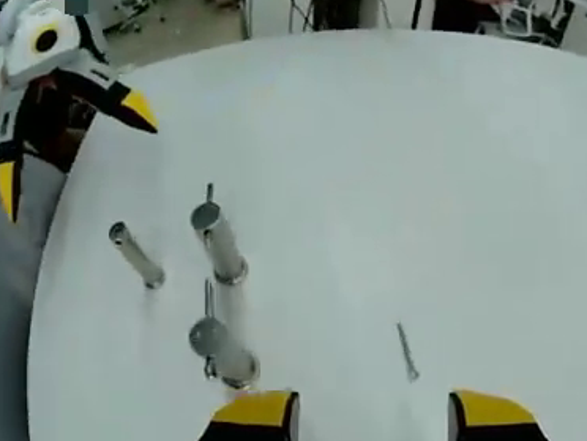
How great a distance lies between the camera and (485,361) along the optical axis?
0.178 metres

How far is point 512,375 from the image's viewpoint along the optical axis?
16.8 cm

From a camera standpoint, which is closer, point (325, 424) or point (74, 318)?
point (325, 424)

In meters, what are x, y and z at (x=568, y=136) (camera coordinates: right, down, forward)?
(0.360, -0.124, 0.329)

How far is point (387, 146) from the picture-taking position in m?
0.316

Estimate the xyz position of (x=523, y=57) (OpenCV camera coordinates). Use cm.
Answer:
(43.5, -34.2, 49.7)

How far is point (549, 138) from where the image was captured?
1.062ft

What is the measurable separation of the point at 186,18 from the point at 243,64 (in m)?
3.368

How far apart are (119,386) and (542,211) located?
1.255 ft

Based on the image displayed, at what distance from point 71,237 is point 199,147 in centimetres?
16.2

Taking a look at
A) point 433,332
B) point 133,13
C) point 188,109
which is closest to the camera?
point 433,332

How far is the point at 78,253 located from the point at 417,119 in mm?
375

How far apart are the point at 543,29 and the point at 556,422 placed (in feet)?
11.479

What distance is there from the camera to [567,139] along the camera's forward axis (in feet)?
1.063

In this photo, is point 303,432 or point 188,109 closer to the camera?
point 303,432

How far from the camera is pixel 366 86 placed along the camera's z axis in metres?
0.398

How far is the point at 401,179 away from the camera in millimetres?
286

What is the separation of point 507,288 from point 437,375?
3.53 inches

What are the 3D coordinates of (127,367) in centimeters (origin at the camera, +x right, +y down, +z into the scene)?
(-12.2, 9.8, 19.9)

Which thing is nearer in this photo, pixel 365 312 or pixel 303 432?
pixel 303 432

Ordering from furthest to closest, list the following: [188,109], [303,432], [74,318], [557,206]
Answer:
[188,109], [557,206], [74,318], [303,432]

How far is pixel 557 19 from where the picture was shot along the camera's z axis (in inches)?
77.22

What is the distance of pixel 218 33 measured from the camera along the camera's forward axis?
2.468 meters
